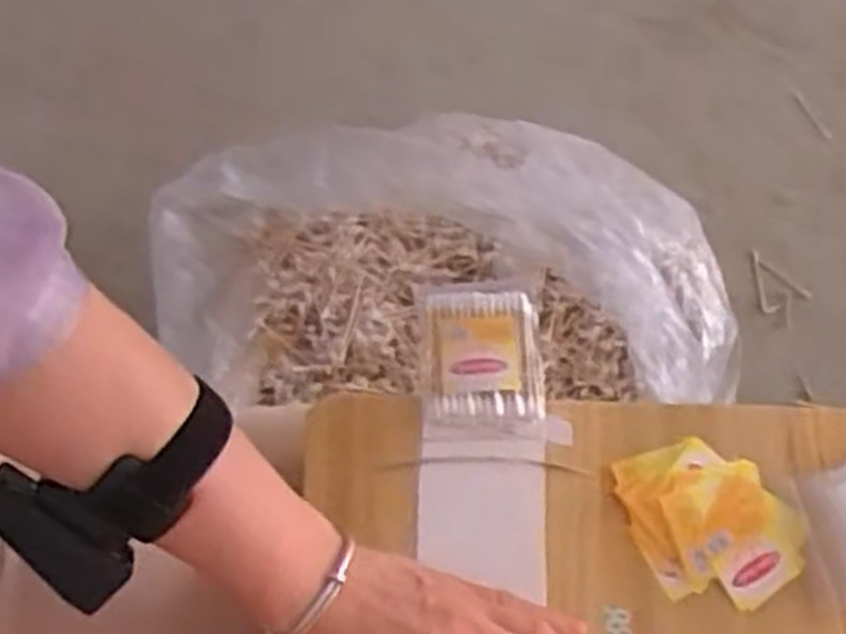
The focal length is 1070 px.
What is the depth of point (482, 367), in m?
0.526
